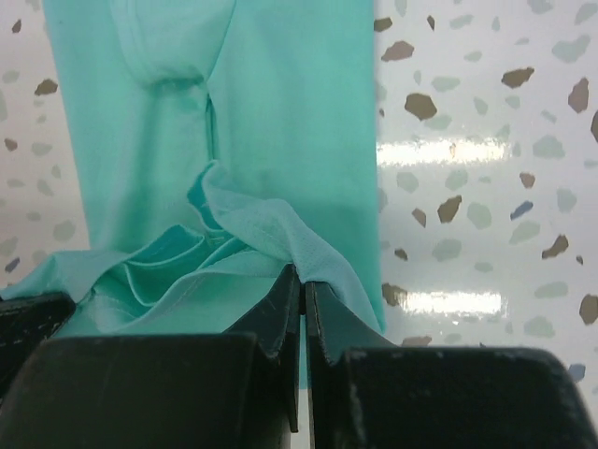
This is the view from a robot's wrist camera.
Depth of the point at x=520, y=207 from the viewer? 23.9 cm
Depth of the point at x=101, y=117 from the viewer? 26.6 cm
Depth of the point at x=416, y=182 from the viewer? 24.6 cm
